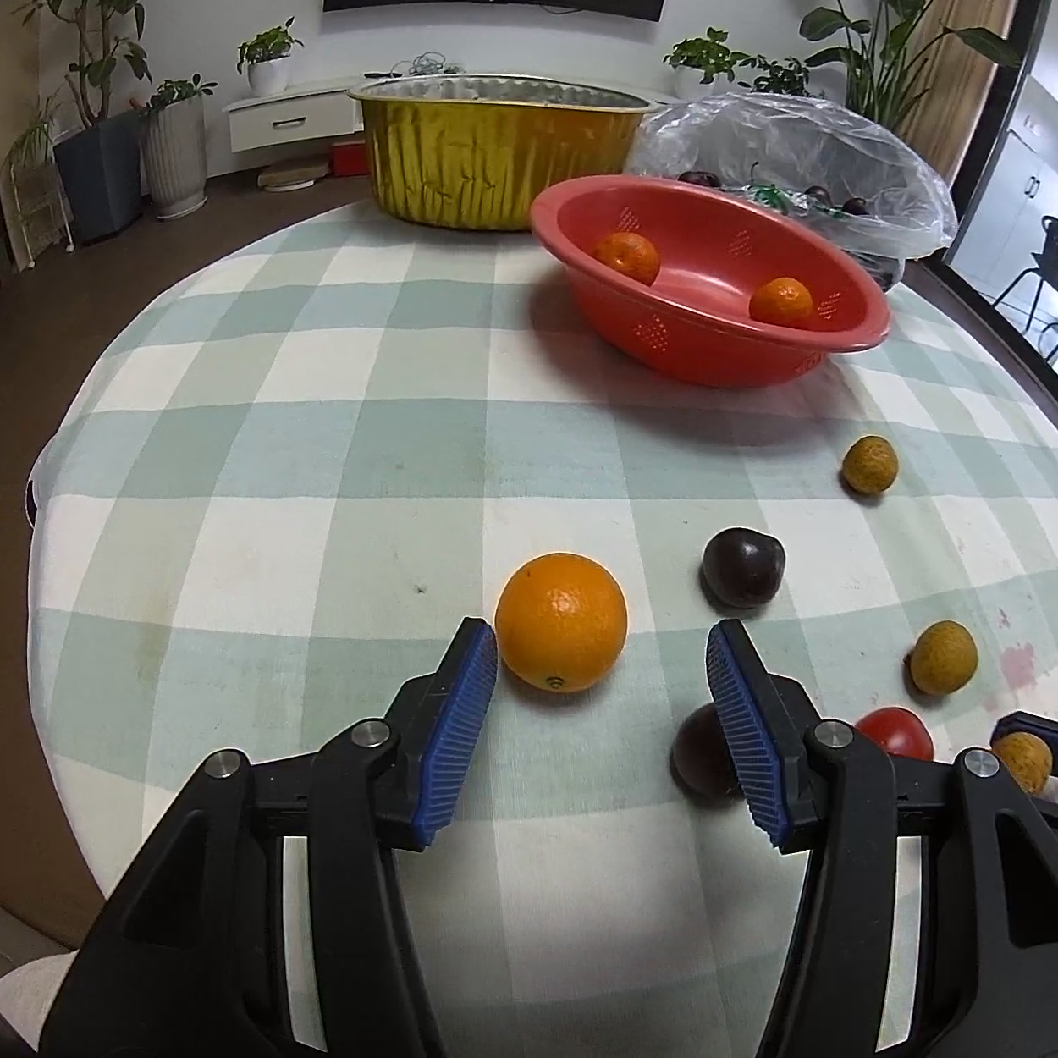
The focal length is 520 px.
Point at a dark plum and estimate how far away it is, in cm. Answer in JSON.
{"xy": [701, 754], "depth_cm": 12.0}
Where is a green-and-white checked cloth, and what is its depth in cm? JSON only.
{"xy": [294, 483], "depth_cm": 17.1}
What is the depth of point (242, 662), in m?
0.127
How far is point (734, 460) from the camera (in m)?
0.220
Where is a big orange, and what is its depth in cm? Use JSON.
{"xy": [561, 621], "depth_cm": 12.4}
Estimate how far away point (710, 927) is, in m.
0.104
